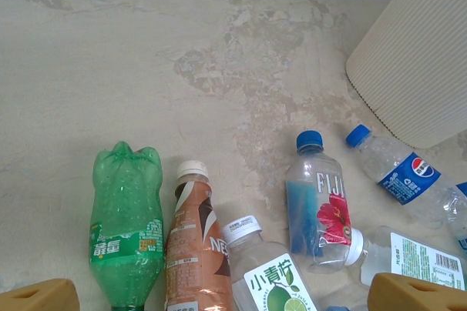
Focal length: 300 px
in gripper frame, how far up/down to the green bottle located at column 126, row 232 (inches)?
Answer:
down: 2.7
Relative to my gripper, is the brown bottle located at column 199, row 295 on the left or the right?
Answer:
left
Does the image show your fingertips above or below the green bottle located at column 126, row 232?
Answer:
below
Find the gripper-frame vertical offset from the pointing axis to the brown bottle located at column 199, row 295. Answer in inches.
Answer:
down: 4.2
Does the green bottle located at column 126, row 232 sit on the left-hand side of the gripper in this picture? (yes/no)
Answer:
yes
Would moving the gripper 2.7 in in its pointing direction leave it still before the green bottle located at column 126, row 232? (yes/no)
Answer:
yes
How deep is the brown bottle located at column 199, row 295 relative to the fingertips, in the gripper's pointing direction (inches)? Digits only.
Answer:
3.7
